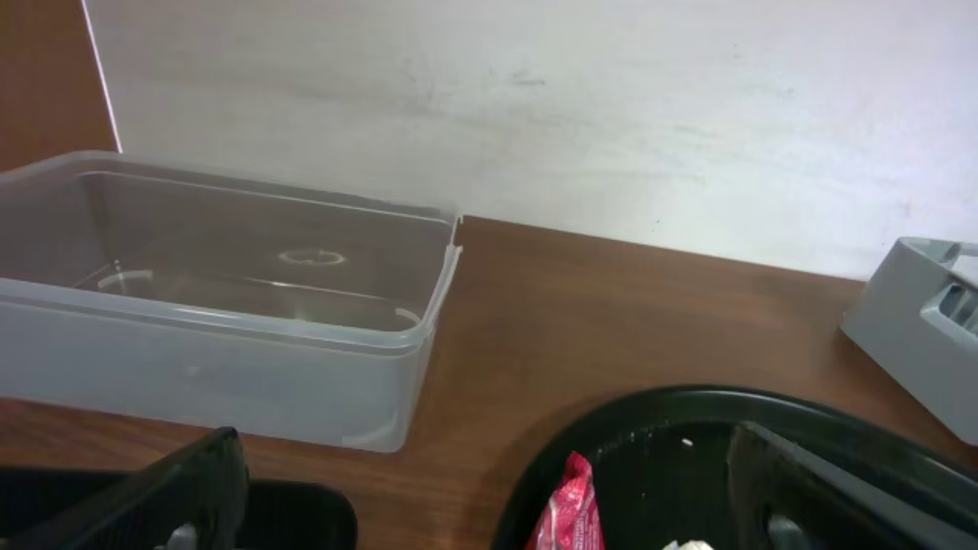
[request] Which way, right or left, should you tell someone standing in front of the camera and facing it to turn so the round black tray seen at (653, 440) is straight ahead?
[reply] left
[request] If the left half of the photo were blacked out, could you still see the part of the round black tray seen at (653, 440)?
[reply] yes
